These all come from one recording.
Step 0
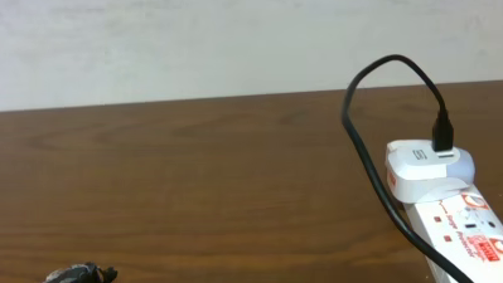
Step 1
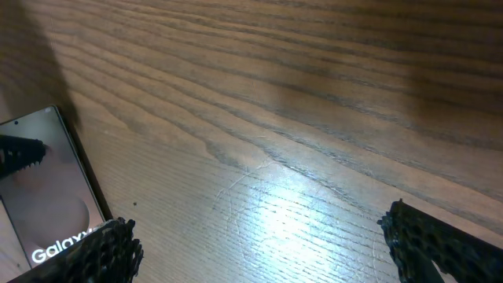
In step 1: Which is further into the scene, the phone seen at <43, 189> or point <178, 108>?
the phone seen at <43, 189>
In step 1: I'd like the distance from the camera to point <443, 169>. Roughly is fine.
128 mm
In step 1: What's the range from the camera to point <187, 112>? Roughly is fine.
188 mm
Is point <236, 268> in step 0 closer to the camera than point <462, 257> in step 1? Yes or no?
no
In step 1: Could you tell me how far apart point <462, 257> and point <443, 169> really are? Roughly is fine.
82 mm
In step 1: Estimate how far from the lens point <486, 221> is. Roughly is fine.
124 mm
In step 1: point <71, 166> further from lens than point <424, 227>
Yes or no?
yes
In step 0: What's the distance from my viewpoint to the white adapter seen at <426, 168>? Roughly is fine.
316 mm
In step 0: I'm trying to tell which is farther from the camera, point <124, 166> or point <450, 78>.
point <450, 78>
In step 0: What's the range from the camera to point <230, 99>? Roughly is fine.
613 mm
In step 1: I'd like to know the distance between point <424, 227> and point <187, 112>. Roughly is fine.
156 mm
